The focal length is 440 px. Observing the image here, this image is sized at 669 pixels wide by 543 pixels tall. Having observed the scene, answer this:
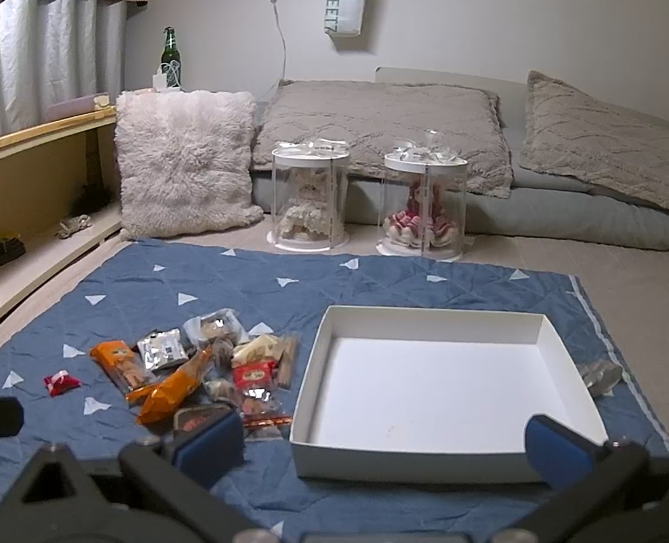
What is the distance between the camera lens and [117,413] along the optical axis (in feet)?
1.522

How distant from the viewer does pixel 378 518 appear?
0.350m

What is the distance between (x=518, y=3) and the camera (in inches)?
45.86

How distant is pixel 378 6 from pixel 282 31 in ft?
1.100

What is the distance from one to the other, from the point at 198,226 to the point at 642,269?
1.123 m

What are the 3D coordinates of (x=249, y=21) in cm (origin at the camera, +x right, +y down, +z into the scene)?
(-32.2, -88.8, 133.8)

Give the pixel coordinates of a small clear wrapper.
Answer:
(597, 375)

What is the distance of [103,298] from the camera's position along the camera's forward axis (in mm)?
718

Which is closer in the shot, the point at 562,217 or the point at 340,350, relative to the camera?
the point at 340,350

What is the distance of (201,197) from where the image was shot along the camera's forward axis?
1.017m

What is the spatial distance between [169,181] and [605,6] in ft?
4.899

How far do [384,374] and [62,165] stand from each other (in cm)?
110.6

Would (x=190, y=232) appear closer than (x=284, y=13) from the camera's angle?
Yes

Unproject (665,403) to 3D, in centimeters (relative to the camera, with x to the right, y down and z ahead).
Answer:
(46.8, 17.9, 46.4)

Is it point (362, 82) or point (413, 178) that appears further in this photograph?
point (362, 82)

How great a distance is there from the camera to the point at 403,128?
114.8cm

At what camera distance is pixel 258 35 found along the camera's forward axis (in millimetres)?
1356

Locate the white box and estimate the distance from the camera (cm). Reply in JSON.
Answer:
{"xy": [445, 381], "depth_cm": 53.8}

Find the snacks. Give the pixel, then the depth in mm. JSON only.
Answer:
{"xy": [199, 364], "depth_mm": 531}

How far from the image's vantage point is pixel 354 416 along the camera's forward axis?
1.583ft
